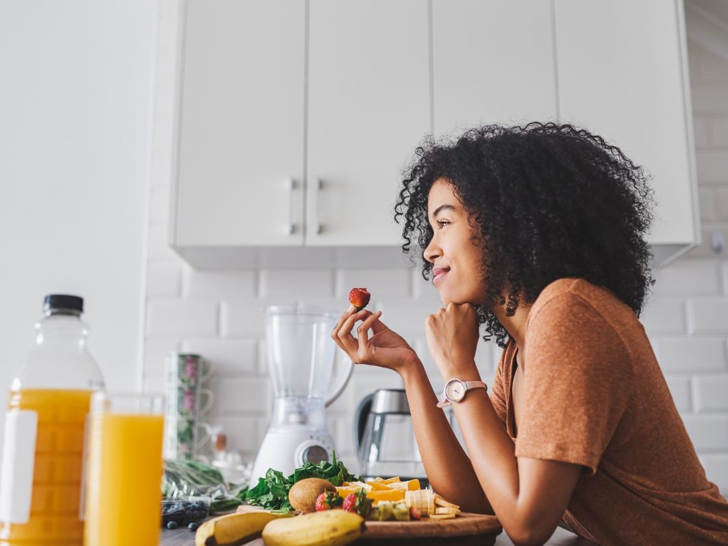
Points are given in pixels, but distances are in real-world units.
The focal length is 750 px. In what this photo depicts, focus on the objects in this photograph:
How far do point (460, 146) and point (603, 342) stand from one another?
554 millimetres

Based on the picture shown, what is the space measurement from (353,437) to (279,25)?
1.27 m

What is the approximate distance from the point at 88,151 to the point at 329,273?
896 mm

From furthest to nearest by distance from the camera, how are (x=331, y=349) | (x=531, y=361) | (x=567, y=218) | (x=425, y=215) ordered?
(x=331, y=349) > (x=425, y=215) > (x=567, y=218) > (x=531, y=361)

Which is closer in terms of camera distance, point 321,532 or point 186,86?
point 321,532

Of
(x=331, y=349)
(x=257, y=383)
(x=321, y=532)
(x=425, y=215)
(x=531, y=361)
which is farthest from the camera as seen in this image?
(x=257, y=383)

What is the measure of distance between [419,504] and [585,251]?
489mm

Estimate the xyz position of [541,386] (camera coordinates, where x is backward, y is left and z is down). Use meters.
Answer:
(-0.95, -0.23, 0.14)

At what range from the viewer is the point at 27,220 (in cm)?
247

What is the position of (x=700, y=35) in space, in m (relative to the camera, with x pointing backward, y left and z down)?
(-2.50, -1.13, -0.80)

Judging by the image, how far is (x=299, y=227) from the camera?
7.05 feet

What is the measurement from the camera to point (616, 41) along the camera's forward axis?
7.22 feet

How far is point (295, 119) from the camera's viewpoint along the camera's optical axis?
2.20 m

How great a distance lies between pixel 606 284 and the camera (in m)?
1.21

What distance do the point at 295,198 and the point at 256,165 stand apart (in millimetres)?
151

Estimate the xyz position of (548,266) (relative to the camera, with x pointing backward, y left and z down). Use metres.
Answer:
(-1.20, -0.30, -0.01)

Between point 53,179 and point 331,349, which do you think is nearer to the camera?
point 331,349

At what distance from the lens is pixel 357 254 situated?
2.29 metres

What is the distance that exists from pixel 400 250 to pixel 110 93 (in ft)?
3.76

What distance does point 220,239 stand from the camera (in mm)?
2140

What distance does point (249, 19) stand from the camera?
225 cm

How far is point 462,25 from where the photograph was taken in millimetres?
2234

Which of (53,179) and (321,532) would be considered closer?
(321,532)
